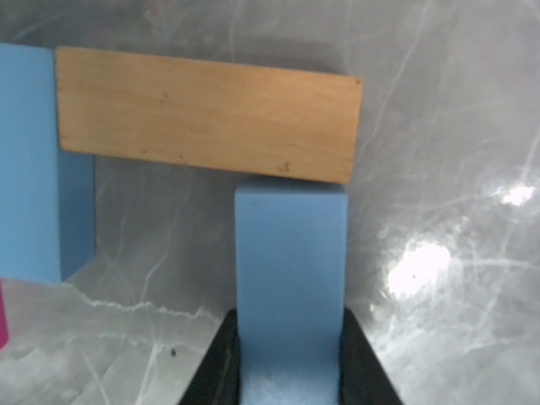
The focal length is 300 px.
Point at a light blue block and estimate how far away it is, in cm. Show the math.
Pixel: (25, 183)
Opposite edges: (11, 44), (37, 281)
Size in pixels = √((37 - 11)² + (281 - 44)²) = 238 px
Real size ≈ 5.9 cm
Depth = focal length · real size / size in pixels = 300 · 5.9 / 238 = 7.4 cm
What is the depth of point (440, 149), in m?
0.085
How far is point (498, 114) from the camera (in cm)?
8.2
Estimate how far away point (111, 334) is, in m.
0.103
